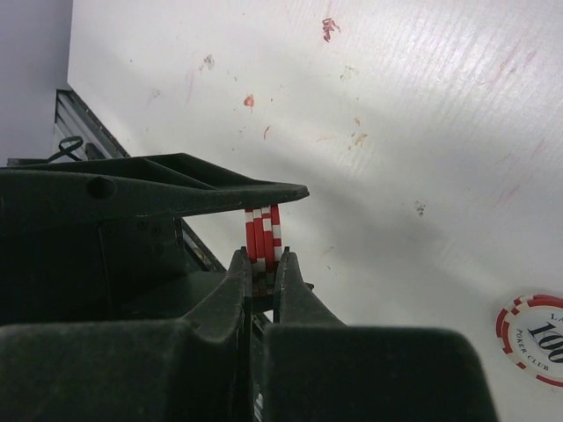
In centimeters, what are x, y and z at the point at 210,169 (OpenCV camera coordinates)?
(-3.7, -2.2, 17.6)

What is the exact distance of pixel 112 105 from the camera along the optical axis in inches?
19.46

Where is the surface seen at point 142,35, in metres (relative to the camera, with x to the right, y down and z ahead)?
(-0.170, -0.214, 0.412)

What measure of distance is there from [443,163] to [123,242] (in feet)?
0.571

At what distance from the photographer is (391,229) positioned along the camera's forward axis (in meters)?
0.220

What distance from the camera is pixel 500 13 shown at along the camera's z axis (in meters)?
0.168

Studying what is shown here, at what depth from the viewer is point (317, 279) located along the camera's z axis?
0.874ft

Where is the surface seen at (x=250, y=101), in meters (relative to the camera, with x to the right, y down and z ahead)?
(-0.029, -0.096, 0.297)

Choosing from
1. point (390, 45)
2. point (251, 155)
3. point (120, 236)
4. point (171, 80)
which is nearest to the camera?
point (120, 236)

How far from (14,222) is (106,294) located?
0.055 metres

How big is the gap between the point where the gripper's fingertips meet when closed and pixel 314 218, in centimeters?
11.8

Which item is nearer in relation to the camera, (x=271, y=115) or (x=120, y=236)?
(x=120, y=236)

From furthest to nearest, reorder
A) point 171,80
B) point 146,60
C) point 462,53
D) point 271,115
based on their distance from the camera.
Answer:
point 146,60 → point 171,80 → point 271,115 → point 462,53

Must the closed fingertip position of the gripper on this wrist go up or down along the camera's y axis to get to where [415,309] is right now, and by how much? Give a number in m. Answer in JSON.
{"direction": "down", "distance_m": 0.041}

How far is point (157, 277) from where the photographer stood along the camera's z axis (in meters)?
0.178

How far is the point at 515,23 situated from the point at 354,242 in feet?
0.487

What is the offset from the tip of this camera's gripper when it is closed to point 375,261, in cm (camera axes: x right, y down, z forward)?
(6.7, 1.3, 8.1)

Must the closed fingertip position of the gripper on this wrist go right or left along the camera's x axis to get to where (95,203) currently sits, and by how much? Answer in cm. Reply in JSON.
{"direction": "left", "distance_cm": 6.3}

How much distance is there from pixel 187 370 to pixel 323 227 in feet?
0.730

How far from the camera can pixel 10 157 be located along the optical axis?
687mm

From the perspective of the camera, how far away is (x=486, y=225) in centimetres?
18.3

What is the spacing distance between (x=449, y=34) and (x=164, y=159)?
0.166 meters

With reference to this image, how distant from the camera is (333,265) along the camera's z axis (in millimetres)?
254

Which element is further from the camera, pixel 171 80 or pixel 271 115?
pixel 171 80

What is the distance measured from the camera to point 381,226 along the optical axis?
225mm

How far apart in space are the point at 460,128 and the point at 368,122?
5.7 cm

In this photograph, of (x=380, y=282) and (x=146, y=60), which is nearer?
(x=380, y=282)
